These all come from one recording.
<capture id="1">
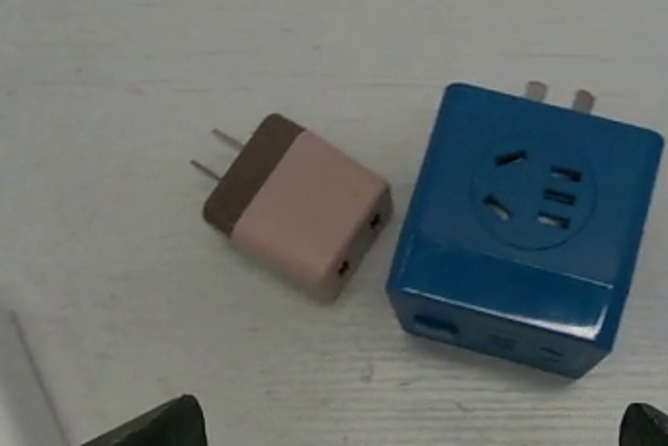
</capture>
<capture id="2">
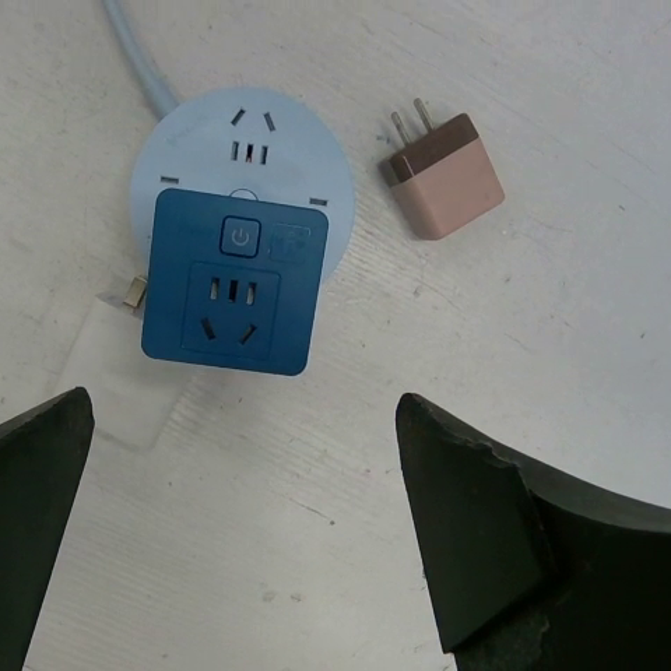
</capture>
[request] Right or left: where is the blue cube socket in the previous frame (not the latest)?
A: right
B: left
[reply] A
